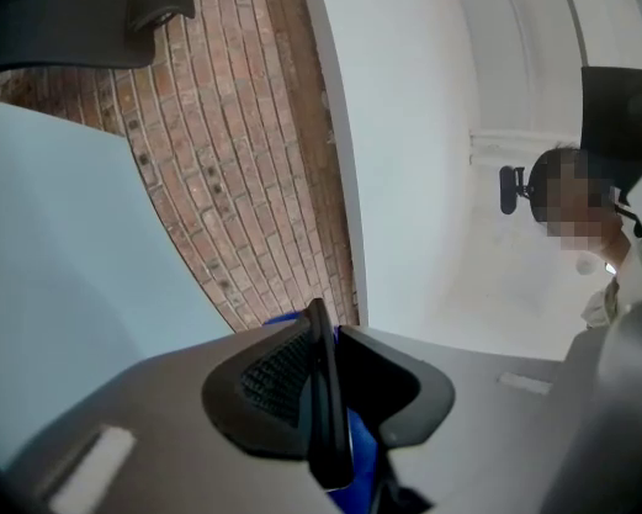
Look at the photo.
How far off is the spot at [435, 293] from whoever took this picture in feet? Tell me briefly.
Roughly 5.2 feet from the viewpoint.
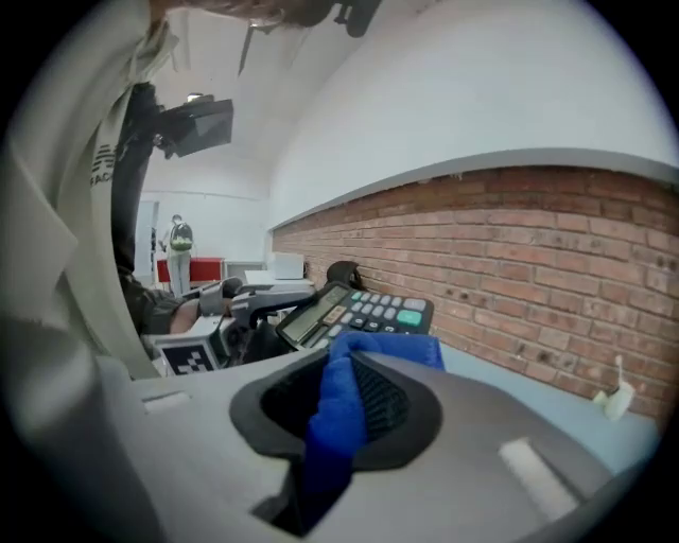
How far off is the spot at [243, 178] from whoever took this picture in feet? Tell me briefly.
Roughly 10.1 feet from the viewpoint.
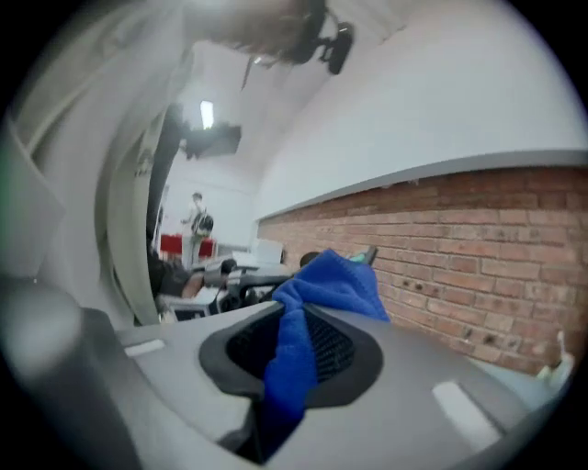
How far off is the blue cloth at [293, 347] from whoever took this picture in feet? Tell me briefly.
Roughly 0.3 feet from the viewpoint.
